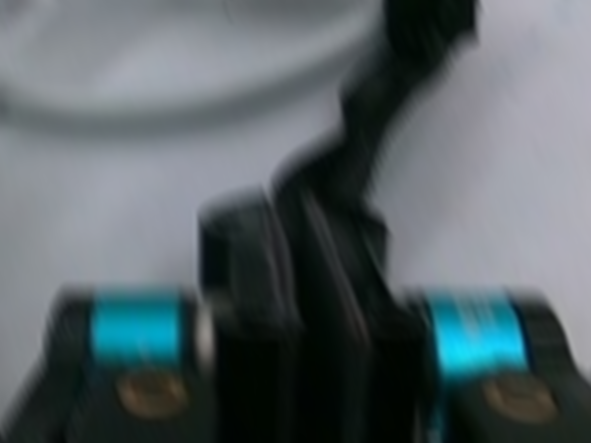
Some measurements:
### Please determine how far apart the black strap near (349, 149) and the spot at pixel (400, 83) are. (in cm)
They're about 1.4 cm apart.

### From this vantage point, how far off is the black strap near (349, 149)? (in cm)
Estimated at 10.5 cm.

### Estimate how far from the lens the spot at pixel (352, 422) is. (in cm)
The camera is 7.7 cm from the spot at pixel (352, 422).

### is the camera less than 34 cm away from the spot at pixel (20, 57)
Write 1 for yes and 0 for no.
1

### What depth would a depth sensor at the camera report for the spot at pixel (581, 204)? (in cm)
Estimated at 12.4 cm.

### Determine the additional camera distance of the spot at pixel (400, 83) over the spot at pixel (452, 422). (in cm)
Around 3.9 cm, I think.

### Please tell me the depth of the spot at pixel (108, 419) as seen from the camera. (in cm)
That's 6.6 cm.

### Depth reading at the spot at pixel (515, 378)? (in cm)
7.5 cm, roughly.

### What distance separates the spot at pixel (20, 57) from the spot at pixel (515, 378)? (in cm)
About 10.3 cm, straight-line.

